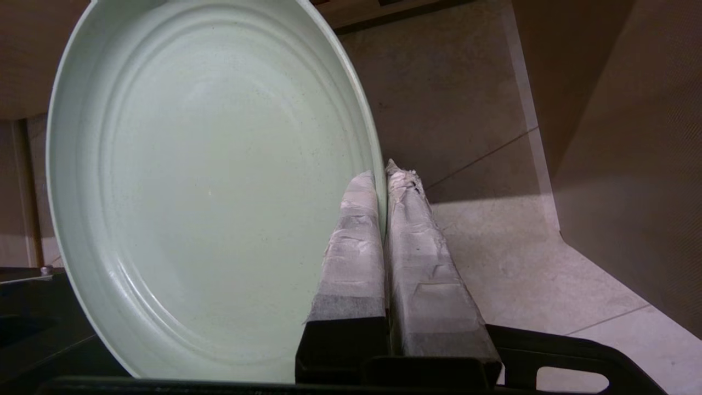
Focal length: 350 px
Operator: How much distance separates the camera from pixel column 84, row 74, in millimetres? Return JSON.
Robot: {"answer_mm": 179}
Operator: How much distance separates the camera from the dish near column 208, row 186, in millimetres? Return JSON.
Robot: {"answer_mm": 188}
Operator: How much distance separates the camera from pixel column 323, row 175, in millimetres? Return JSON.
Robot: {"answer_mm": 162}
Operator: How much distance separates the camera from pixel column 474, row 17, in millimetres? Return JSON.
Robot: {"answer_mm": 602}
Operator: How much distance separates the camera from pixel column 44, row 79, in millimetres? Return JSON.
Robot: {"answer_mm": 602}
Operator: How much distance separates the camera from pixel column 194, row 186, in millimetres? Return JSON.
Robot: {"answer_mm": 190}
